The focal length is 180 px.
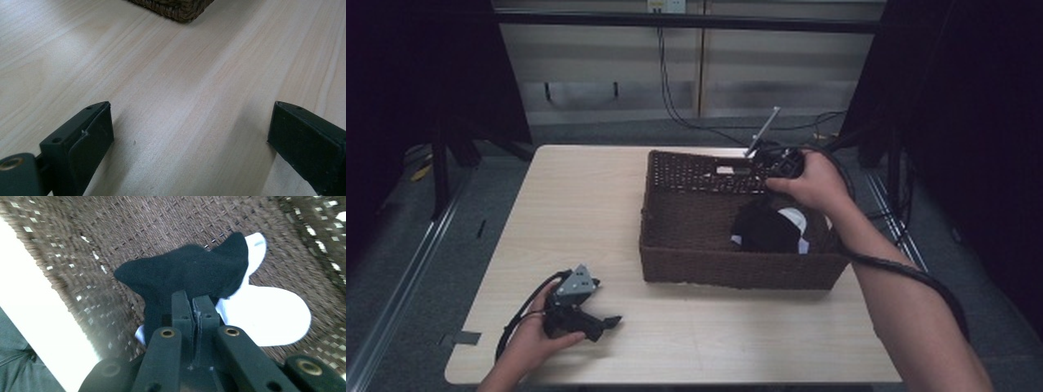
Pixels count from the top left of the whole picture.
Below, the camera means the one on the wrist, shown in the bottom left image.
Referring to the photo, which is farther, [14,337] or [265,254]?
[14,337]

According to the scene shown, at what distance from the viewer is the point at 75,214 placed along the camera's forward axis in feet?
0.83

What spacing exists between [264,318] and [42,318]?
0.33 m

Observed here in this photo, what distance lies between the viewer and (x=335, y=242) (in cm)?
19.9

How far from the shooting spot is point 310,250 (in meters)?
0.23

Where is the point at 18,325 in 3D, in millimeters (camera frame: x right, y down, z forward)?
(-250, 51, 286)

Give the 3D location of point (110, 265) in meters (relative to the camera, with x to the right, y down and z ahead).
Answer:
(-0.090, -0.040, 0.255)

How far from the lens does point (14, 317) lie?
11.22 inches

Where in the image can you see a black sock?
(192, 270)

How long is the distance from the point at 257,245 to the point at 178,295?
6.55 inches

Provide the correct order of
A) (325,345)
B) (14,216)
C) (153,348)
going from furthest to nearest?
(325,345) > (14,216) > (153,348)

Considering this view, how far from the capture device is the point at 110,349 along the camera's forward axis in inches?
6.28

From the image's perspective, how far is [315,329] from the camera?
9.26 inches

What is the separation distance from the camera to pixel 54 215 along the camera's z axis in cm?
20.7

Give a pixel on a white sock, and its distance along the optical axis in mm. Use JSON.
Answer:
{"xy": [268, 312], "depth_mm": 230}

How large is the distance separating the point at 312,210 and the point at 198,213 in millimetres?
131

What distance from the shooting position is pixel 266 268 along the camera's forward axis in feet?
0.77

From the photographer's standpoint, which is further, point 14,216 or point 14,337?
point 14,337

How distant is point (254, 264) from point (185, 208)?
11.7 centimetres
